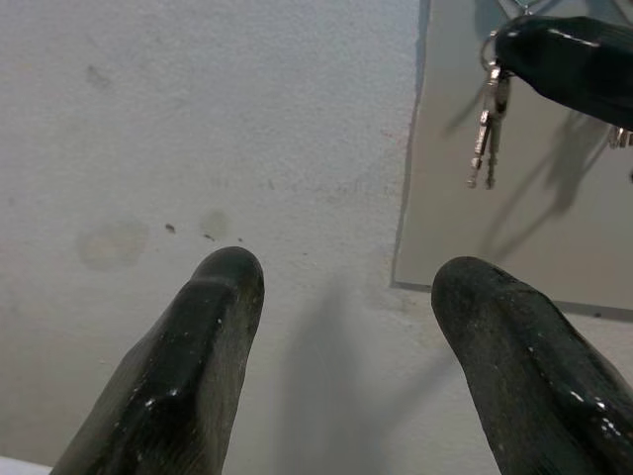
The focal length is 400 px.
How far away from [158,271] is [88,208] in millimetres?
78

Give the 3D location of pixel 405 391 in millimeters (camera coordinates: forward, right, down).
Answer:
(351, 73, 134)

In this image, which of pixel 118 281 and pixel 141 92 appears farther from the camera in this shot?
pixel 118 281

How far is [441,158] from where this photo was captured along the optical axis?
0.272 meters

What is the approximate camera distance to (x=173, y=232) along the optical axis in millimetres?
333

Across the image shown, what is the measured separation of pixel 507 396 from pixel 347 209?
233mm

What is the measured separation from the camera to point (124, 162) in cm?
31.8

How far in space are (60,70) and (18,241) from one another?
16.7 centimetres

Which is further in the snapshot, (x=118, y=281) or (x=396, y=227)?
(x=118, y=281)

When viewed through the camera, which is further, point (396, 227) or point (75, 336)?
point (75, 336)

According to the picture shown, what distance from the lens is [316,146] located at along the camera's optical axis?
28.5 cm

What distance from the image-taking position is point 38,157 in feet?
1.084

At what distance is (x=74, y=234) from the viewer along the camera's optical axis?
0.352 metres

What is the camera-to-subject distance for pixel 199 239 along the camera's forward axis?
0.331 m

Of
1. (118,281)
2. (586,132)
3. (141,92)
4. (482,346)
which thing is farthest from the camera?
(118,281)

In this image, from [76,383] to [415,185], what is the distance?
0.400 m

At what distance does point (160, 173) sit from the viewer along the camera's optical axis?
315 millimetres

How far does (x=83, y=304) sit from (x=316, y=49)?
0.312m

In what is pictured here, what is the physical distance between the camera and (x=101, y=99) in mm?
302

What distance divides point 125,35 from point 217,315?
28.8 centimetres

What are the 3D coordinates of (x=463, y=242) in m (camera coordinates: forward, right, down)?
(0.290, 0.102, 0.004)

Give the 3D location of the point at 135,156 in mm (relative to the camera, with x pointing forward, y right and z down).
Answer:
(314, -144, -63)

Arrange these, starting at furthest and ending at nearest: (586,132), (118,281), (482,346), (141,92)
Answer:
(118,281) → (141,92) → (586,132) → (482,346)
